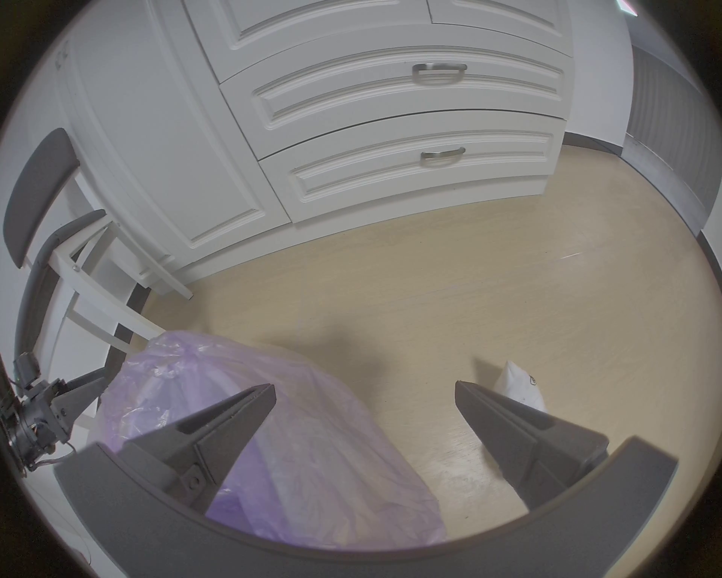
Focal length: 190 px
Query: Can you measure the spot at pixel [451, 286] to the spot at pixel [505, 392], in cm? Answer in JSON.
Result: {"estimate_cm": 22.3}
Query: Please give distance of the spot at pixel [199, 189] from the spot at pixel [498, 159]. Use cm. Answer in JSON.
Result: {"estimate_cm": 74.6}
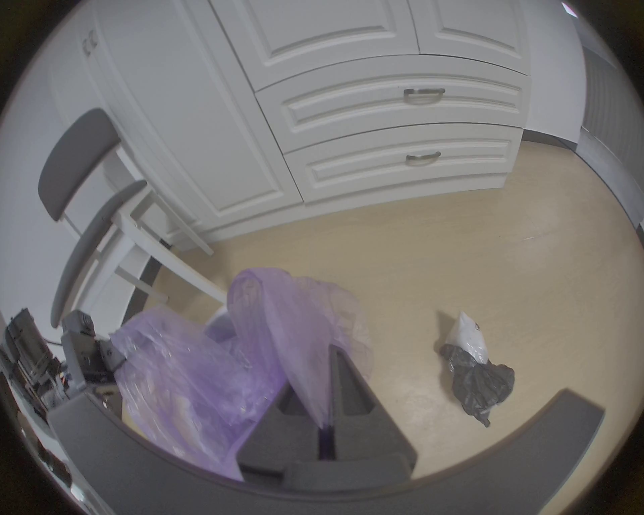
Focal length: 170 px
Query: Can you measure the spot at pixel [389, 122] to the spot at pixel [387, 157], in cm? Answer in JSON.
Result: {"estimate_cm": 10.0}
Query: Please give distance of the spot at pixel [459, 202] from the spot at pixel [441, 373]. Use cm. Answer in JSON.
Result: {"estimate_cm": 53.6}
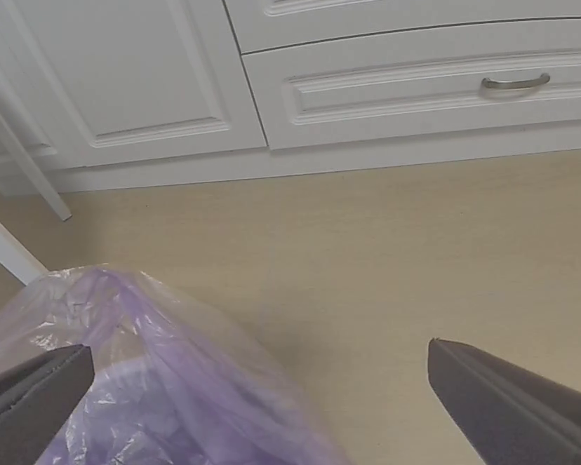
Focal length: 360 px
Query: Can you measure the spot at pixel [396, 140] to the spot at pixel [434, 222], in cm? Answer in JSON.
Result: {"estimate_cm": 14.8}
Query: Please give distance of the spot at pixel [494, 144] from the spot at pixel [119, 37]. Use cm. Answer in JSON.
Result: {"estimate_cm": 63.4}
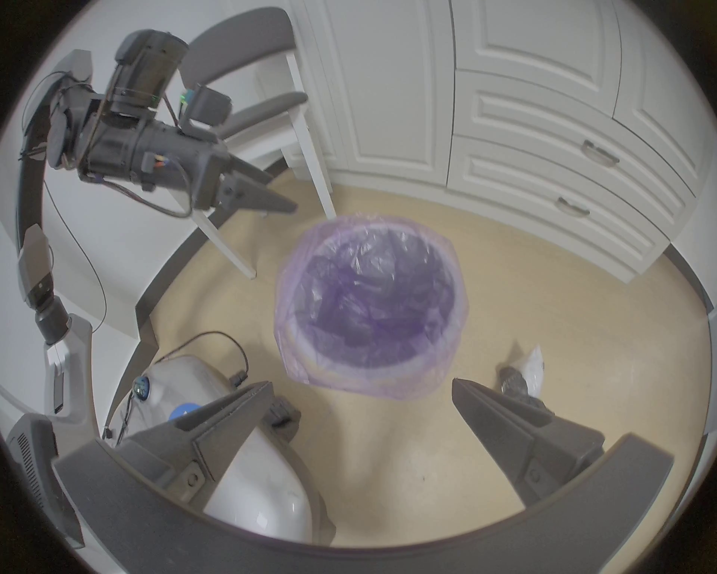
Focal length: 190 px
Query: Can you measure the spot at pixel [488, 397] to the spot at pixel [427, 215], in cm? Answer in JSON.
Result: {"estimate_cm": 67.1}
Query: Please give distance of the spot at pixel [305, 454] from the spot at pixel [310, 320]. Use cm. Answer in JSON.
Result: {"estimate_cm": 34.3}
